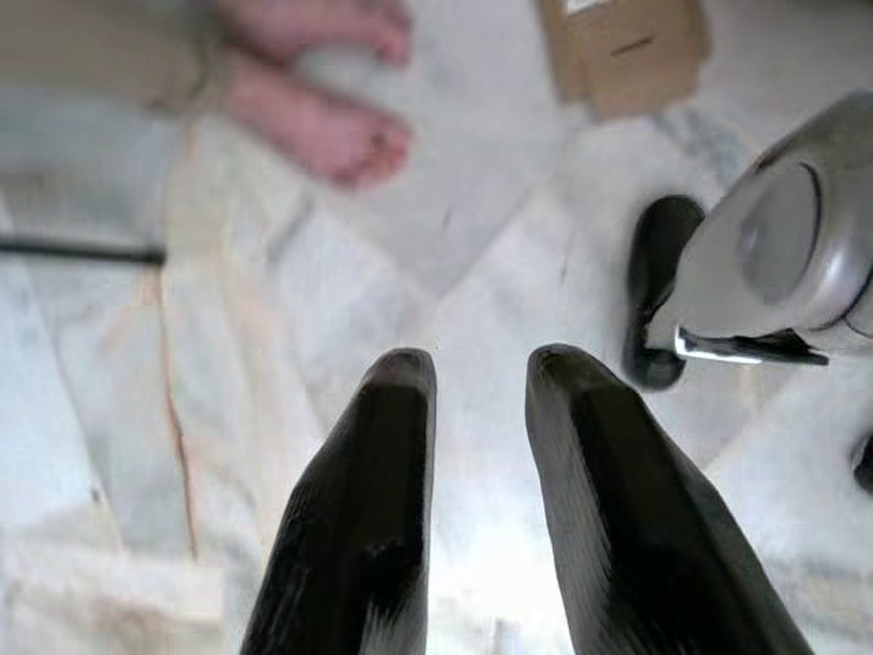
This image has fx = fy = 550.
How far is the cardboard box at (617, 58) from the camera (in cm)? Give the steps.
Physical size ≈ 15.3 cm
Edges: (550, 58), (705, 58)
Size in pixels = 705 − 550 = 155 px
Distance = focal length × physical size ÷ size in pixels = 550 × 15.3 ÷ 155 = 54.3 cm
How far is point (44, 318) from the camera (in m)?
0.75
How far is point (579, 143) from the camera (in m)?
0.58
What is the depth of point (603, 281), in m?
0.59
